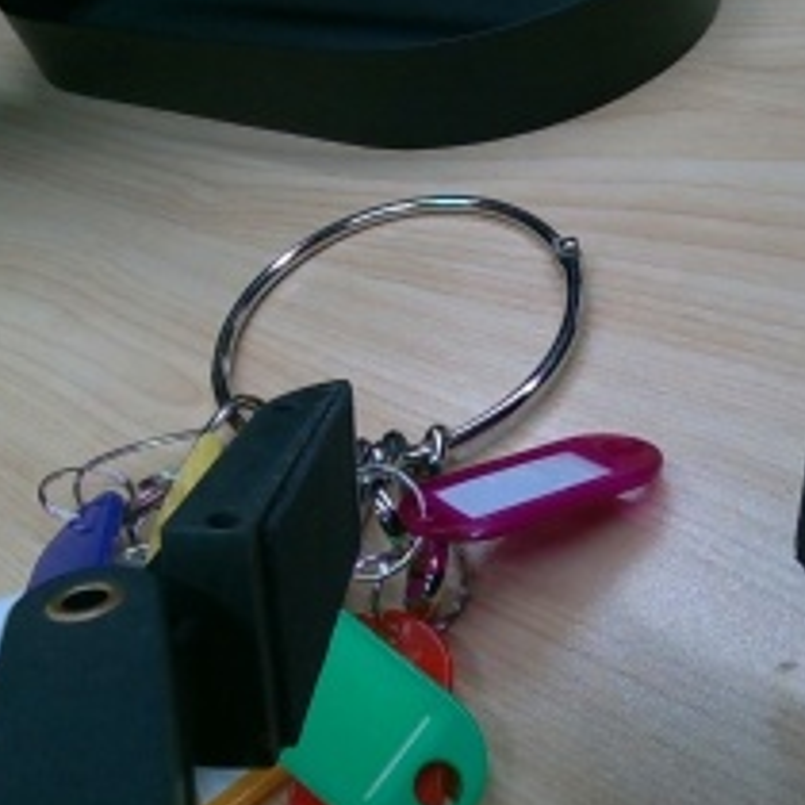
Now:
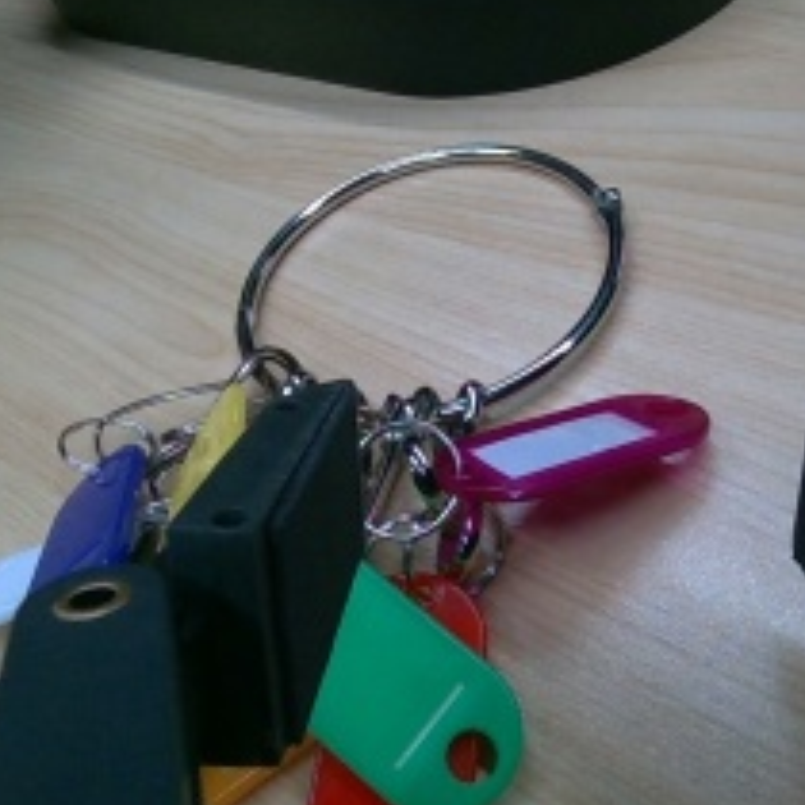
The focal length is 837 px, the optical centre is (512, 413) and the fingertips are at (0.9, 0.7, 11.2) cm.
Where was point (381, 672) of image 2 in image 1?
[350, 707]
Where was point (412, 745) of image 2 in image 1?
[380, 776]
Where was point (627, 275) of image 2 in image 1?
[586, 319]
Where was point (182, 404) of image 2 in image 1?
[159, 451]
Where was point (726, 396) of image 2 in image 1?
[679, 435]
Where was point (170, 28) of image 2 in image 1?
[147, 84]
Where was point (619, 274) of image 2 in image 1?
[577, 318]
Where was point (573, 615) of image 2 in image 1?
[534, 647]
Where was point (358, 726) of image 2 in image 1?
[329, 759]
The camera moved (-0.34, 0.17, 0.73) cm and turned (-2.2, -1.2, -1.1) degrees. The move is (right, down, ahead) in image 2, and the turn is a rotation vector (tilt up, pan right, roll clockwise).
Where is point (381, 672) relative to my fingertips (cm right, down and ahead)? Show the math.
Match in image 1: (350, 707)
Lens distortion: small
Corrected for the turn = (350, 707) rotated by (2.2, 1.2, 1.1) degrees = (365, 667)
Shift in x = 365 - 381 = -16 px
Pixels from centre = 365 - 512 = -147 px
Depth = (focal length × move right - pixels from centre × move ahead) / shift = (837 × (-0.34) - (-147) × 0.73) / (-16) = (-284.58 - (-107.31)) / (-16) = -177.27 / (-16) = 11.1 cm
Right of the camera = (x - centre x) × depth / focal length = (381 - 512) × 11.1 / 837 = -1.7 cm
Down from the camera = (y - centre y) × depth / focal length = (672 - 413) × 11.1 / 837 = 3.4 cm
Offset = (right, down, depth) - fingertips = (-1.7, 3.4, 11.1) - (0.9, 0.7, 11.2) = (-2.6, 2.7, -0.1) cm
Between the fingers? no
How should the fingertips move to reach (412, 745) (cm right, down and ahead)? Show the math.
Match in image 1: (380, 776)
Lens distortion: small
Corrected for the turn = (380, 776) rotated by (2.2, 1.2, 1.1) degrees = (393, 735)
Shift in x = 393 - 412 = -19 px
Pixels from centre = 393 - 512 = -119 px
Depth = (focal length × move right - pixels from centre × move ahead) / shift = (837 × (-0.34) - (-119) × 0.73) / (-19) = (-284.58 - (-86.87)) / (-19) = -197.71 / (-19) = 10.4 cm
Right of the camera = (x - centre x) × depth / focal length = (412 - 512) × 10.4 / 837 = -1.2 cm
Down from the camera = (y - centre y) × depth / focal length = (745 - 413) × 10.4 / 837 = 4.1 cm
Offset = (right, down, depth) - fingertips = (-1.2, 4.1, 10.4) - (0.9, 0.7, 11.2) = (-2.1, 3.4, -0.8) cm
Between the fingers? no
